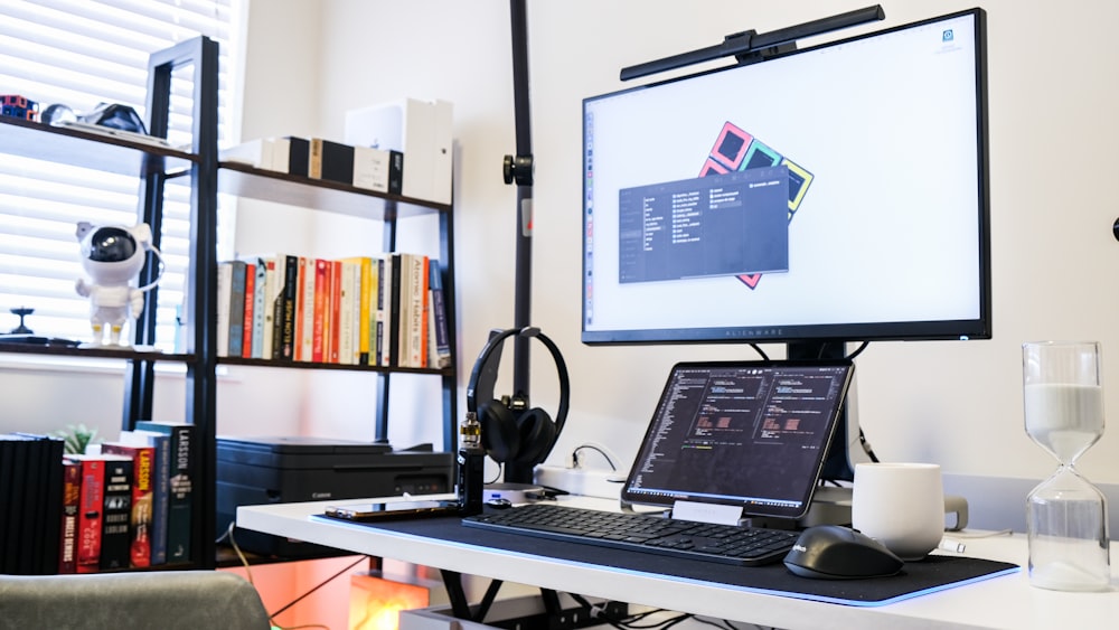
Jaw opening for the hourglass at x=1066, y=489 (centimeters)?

5.9

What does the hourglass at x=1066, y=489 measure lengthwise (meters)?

0.225

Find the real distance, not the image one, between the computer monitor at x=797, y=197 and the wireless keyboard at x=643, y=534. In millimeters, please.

491

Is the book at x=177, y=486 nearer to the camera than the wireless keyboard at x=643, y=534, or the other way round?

wireless keyboard

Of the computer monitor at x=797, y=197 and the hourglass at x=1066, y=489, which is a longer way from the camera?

computer monitor

